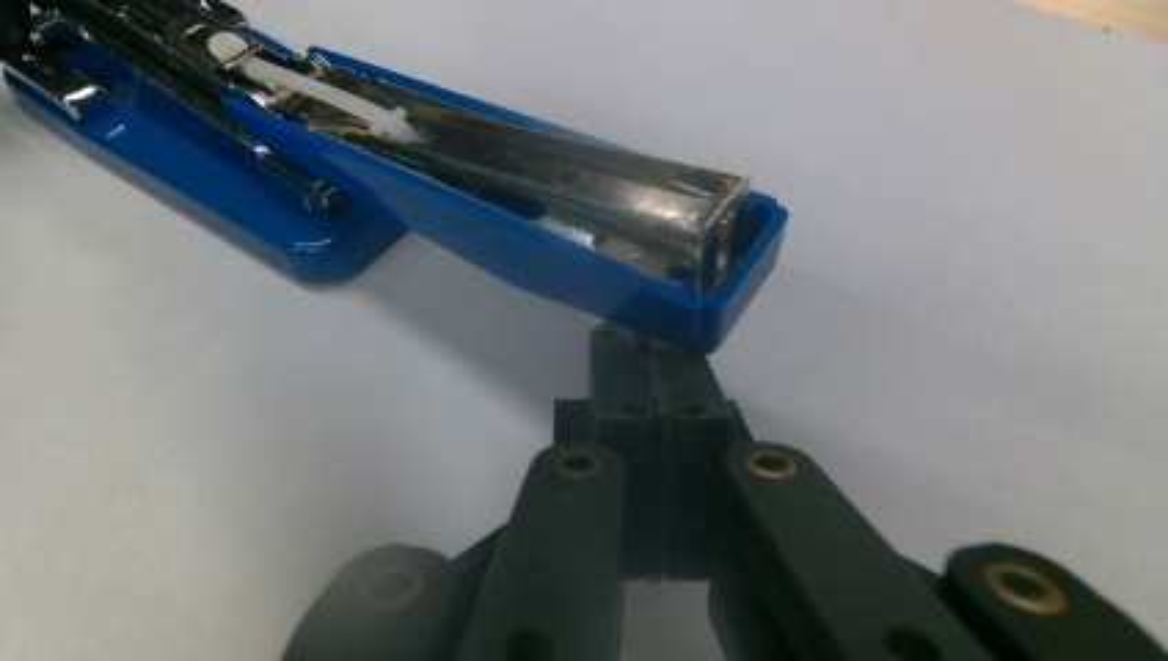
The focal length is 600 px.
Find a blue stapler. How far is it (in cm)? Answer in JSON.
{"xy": [315, 152], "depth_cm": 11.6}
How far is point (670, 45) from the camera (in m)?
0.19
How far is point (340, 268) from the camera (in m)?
0.13
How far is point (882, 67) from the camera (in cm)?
18.6
